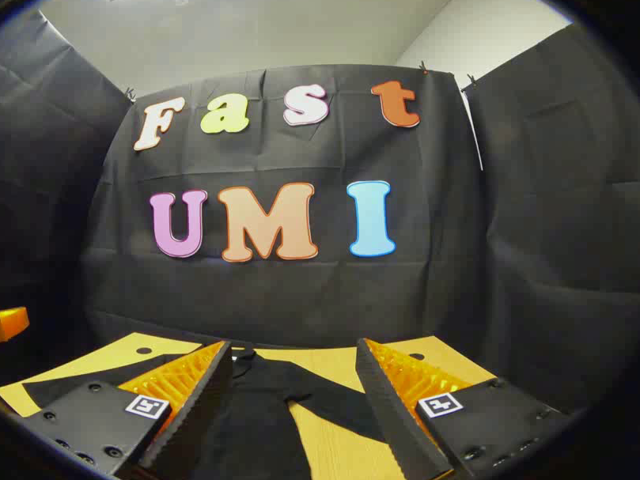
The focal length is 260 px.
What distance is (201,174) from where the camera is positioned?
94.8cm

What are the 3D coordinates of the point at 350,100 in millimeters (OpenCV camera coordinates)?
(147, -669, 955)

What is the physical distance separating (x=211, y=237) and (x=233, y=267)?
15.7 cm

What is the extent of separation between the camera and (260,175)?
0.937 meters

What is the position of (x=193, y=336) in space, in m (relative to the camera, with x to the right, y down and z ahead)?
(-0.492, 0.434, 0.879)

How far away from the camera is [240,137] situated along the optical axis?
3.155 feet

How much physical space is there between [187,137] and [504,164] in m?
1.342

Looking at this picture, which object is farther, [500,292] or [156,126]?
[156,126]

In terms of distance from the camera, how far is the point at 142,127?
981mm

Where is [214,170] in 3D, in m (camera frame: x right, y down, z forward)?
(-0.411, -0.322, 0.948)

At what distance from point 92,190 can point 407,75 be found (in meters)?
1.656

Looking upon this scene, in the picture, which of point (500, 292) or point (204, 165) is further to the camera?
point (204, 165)

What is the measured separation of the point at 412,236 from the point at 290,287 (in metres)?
0.473

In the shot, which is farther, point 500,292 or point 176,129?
point 176,129

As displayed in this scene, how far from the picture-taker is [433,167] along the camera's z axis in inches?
35.36

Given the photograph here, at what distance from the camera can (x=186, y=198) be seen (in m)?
0.933

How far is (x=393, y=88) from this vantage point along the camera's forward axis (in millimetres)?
953

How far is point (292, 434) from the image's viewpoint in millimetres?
337

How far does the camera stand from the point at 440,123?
0.907 metres

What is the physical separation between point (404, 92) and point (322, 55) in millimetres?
553

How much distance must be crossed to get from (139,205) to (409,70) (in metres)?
1.457
